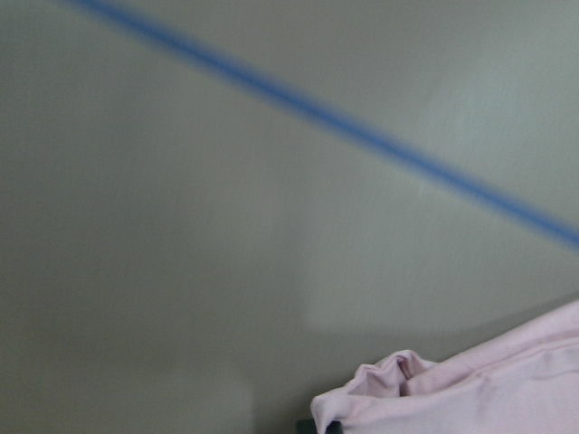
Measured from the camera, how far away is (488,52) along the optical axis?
0.246 meters

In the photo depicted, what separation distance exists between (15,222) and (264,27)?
0.502 feet

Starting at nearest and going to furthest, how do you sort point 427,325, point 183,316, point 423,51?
1. point 183,316
2. point 427,325
3. point 423,51

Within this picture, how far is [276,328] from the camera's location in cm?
19.9

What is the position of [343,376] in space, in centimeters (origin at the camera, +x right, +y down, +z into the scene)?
(2.6, 7.6, 20.3)

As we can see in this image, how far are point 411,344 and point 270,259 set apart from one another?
0.083 meters

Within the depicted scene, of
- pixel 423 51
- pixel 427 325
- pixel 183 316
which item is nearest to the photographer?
pixel 183 316

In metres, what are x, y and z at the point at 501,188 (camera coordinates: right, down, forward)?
(0.118, -0.017, 0.235)

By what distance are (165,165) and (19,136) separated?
66mm

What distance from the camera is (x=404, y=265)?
0.217 meters

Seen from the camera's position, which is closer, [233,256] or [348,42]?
[233,256]

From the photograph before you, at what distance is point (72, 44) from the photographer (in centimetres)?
20.5

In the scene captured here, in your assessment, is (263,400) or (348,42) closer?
(263,400)

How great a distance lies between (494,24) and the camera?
9.75 inches

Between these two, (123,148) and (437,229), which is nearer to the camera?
(123,148)

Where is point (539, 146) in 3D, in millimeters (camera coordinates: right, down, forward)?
(145, -43, 243)

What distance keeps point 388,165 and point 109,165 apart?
0.140 m

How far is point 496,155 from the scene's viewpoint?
0.237 m

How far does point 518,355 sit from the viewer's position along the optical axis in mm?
216

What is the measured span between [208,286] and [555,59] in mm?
243

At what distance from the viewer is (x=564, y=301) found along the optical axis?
231 millimetres

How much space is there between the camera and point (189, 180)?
0.204 m

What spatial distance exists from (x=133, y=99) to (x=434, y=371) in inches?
7.74
